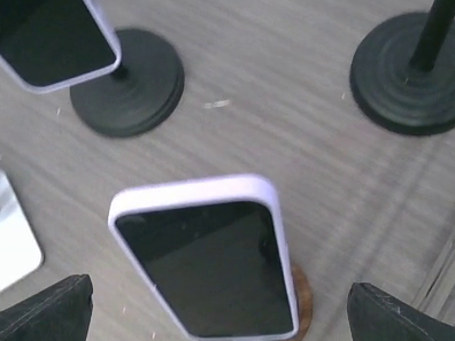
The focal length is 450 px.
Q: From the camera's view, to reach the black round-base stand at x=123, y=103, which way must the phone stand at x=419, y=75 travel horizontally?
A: left
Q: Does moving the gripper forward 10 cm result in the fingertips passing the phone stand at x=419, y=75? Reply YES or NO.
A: NO
